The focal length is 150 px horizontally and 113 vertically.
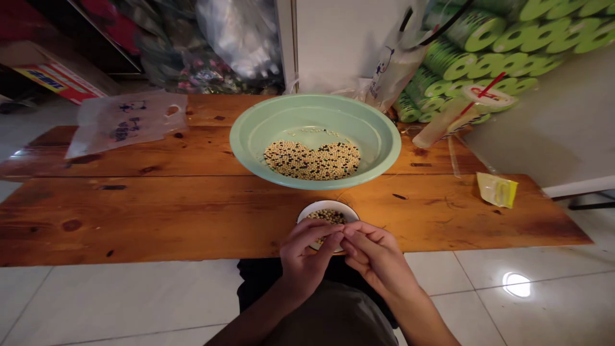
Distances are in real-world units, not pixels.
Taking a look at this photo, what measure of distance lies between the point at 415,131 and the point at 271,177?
1.605ft

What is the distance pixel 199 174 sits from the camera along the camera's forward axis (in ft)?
1.19

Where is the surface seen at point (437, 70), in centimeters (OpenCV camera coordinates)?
(29.4, -32.2, 35.2)

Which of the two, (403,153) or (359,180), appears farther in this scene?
(403,153)

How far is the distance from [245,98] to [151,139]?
33.9cm

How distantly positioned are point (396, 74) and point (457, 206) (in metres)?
0.46

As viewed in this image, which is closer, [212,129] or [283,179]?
[283,179]

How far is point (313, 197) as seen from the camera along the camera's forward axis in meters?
0.34

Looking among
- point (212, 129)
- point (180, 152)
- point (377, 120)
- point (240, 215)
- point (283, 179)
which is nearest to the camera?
point (283, 179)

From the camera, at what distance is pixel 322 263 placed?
6.83 inches

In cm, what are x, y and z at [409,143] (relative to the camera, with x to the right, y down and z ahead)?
(29.2, -12.5, 45.4)

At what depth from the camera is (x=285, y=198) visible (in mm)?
338

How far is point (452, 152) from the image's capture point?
1.436 ft

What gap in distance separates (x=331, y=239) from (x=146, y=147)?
21.55 inches

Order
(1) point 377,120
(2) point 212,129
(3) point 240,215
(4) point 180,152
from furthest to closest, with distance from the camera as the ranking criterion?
(2) point 212,129 → (4) point 180,152 → (1) point 377,120 → (3) point 240,215

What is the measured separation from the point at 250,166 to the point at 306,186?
0.10 meters

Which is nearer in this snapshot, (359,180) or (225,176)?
(359,180)

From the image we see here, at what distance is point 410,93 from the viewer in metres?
0.48

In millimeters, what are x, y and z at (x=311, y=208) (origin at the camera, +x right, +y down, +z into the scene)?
(-1, 83, 282)

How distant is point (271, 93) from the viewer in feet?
3.04

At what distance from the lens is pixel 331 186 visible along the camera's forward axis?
252 mm

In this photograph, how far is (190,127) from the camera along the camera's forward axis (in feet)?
1.46

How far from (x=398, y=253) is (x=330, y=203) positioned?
0.14 meters
